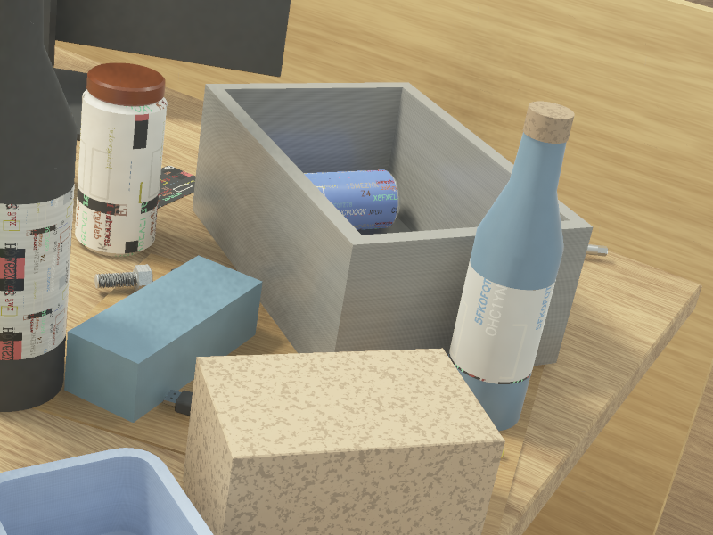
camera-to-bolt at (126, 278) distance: 950 millimetres
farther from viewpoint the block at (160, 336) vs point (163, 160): point (163, 160)
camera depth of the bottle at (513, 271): 806 millimetres
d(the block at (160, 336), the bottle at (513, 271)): 239 millimetres
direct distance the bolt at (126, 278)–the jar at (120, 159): 95 millimetres
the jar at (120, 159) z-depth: 963 millimetres
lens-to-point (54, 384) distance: 815 millimetres
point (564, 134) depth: 780 millimetres
